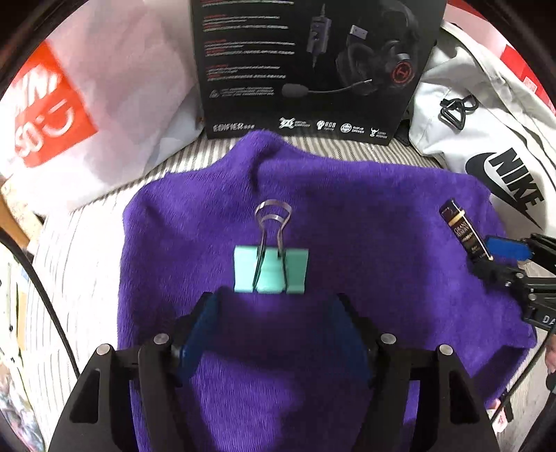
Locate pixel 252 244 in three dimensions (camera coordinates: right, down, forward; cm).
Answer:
(-1.5, 0.2, 14.0)

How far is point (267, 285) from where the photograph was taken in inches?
4.86

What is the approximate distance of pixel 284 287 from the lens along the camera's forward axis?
0.410 feet

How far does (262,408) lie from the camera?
3.78 inches

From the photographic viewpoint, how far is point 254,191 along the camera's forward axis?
0.132 m

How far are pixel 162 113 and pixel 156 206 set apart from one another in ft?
0.282

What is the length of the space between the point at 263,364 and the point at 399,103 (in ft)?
0.846

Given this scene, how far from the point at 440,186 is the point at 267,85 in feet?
0.603

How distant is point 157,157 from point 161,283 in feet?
0.398

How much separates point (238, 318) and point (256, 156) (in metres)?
0.100

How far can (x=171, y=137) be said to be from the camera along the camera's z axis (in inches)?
6.47

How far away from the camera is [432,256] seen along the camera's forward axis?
145 mm

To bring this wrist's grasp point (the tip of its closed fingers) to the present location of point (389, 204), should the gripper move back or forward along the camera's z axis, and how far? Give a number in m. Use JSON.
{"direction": "forward", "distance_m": 0.030}

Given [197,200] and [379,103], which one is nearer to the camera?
[197,200]

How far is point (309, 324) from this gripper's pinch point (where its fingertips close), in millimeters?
28

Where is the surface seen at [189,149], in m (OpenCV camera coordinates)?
(-0.088, -0.094, 0.191)

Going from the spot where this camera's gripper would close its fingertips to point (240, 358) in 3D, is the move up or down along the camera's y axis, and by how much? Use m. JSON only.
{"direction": "down", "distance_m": 0.033}

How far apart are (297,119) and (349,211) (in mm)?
107

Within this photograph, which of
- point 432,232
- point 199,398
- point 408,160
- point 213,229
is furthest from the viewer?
point 408,160

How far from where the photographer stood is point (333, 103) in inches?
6.55

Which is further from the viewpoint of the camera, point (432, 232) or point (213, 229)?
point (432, 232)

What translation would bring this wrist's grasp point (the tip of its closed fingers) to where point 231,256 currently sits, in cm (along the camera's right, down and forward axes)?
(-2.7, -2.5, 0.5)

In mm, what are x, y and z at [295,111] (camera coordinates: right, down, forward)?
(19, -123, 175)

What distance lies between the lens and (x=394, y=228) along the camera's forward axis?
154 millimetres

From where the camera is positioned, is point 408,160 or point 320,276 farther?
point 408,160

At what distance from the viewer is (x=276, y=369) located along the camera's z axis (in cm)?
10.7

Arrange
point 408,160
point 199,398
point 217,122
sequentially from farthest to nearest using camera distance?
point 408,160 → point 217,122 → point 199,398
